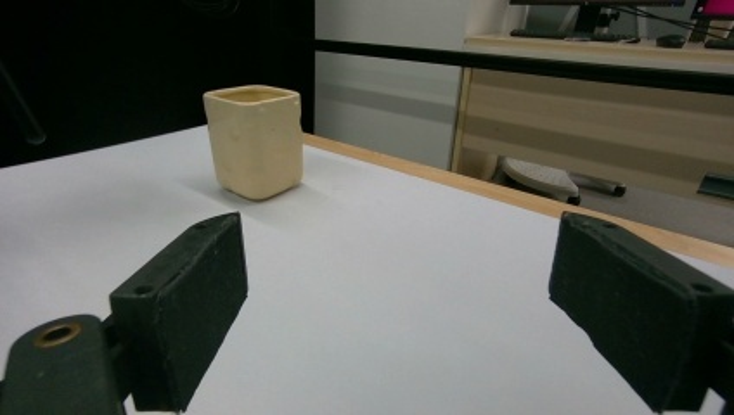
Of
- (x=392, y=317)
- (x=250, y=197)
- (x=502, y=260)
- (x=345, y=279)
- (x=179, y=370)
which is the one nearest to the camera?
(x=179, y=370)

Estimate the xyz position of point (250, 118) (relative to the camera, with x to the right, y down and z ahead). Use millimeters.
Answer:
(-113, -89, 368)

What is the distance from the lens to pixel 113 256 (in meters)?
0.318

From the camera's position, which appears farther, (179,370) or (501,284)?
(501,284)

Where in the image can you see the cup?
[255, 139]

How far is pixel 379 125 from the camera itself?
1730mm

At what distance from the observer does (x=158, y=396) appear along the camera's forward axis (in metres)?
0.064

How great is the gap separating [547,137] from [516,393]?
1343mm

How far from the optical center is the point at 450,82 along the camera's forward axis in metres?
1.472

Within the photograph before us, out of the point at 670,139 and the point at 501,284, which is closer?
the point at 501,284

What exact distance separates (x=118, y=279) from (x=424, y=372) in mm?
242

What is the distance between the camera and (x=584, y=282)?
89 mm

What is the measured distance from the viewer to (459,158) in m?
1.618

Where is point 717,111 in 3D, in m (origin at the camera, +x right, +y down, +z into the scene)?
(0.997, -0.275, 1.056)

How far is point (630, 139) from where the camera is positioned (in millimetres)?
1212

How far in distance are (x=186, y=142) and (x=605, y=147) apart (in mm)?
1295

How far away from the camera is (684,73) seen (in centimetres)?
83.9

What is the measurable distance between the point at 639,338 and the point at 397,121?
165.7 cm
